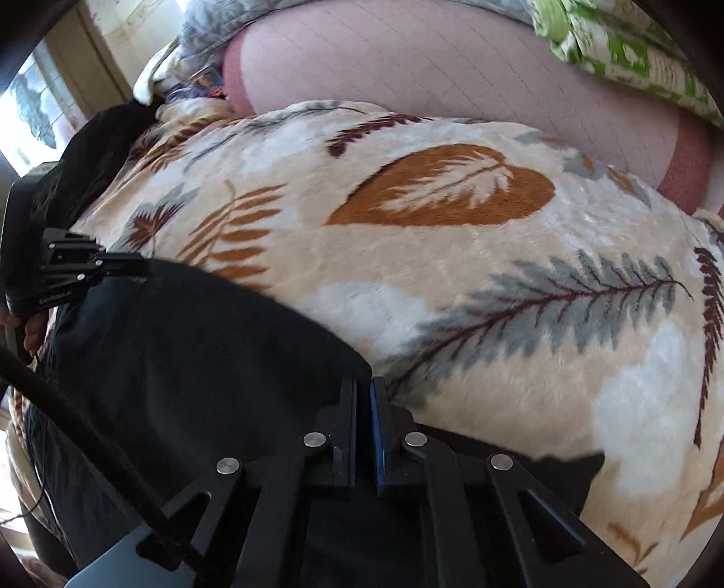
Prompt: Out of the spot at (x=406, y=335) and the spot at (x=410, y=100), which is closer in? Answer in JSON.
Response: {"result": "spot at (x=406, y=335)"}

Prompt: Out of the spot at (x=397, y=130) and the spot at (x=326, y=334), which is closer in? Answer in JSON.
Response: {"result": "spot at (x=326, y=334)"}

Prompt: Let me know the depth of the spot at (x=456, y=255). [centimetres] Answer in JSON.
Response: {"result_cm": 14.9}

